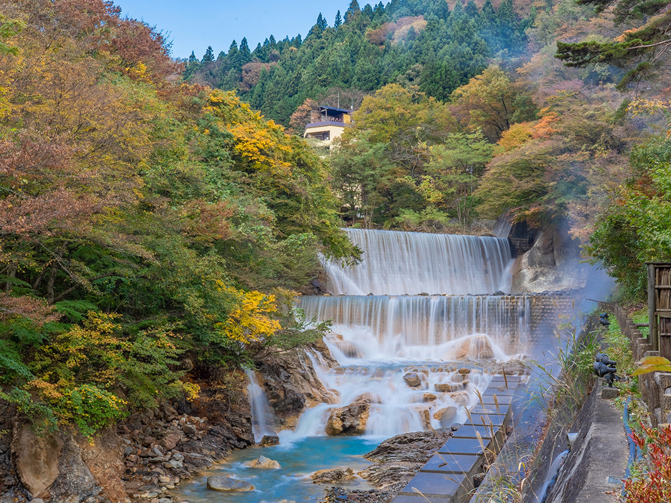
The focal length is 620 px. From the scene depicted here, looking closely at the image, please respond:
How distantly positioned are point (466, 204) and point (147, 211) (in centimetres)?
2915

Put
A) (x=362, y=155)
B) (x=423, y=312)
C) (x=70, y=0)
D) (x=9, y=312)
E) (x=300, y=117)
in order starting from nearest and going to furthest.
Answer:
(x=9, y=312) → (x=70, y=0) → (x=423, y=312) → (x=362, y=155) → (x=300, y=117)

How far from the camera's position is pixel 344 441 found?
13.3 m

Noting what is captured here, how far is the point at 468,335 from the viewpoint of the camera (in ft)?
71.8

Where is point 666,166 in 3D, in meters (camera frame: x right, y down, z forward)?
(4.25, -1.10, 8.51)

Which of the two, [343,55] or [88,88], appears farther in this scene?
[343,55]

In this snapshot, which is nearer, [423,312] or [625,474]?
[625,474]

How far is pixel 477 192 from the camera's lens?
107 ft

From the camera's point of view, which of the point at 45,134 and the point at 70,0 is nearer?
the point at 45,134

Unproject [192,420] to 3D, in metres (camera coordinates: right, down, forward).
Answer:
(-2.88, 3.39, 12.18)

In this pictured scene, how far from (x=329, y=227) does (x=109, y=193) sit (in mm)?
11364

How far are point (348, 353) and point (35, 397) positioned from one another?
495 inches

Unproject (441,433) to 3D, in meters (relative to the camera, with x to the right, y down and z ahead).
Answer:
(2.15, 3.76, 13.06)

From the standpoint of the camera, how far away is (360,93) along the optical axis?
55447 mm

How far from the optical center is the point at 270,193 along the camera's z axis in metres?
19.1

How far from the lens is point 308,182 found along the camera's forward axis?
68.3ft

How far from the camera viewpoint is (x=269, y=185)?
63.1 ft

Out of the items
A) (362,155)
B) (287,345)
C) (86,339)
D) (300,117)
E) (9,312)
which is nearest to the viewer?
(9,312)

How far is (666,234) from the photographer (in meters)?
7.29

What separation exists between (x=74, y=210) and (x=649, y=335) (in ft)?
24.5

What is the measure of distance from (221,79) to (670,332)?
65172 mm

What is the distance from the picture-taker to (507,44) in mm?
54149

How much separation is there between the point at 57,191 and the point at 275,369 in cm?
881
